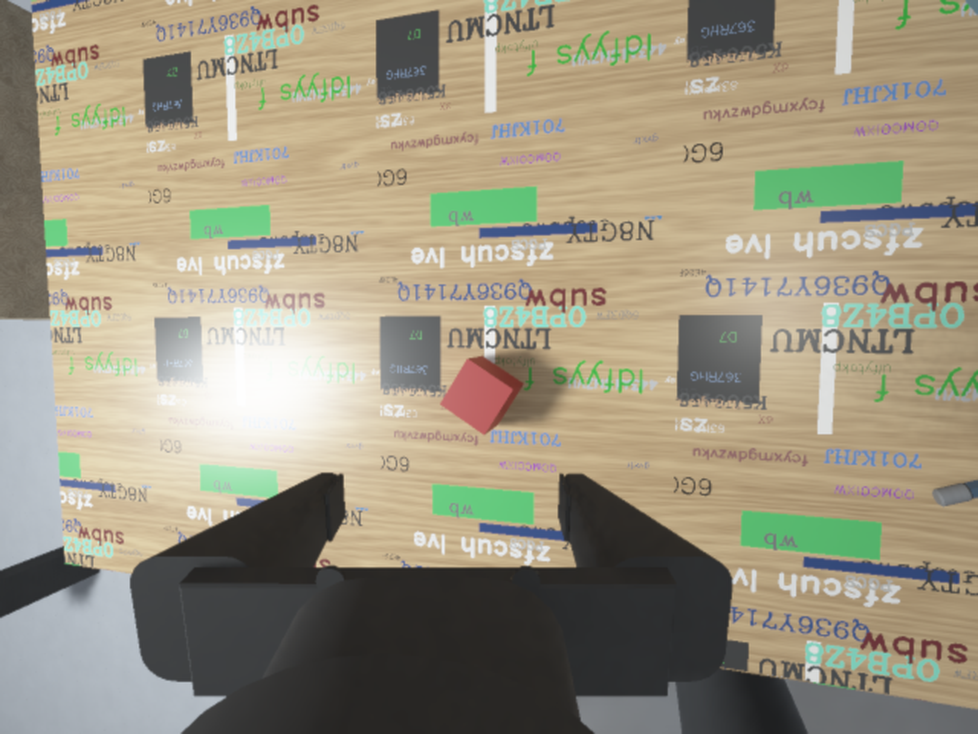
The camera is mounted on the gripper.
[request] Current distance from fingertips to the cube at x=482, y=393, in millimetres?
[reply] About 154 mm.
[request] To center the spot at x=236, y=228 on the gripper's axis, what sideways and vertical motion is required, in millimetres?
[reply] Left by 172 mm, up by 88 mm.
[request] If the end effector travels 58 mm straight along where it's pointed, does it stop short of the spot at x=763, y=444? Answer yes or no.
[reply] Yes.
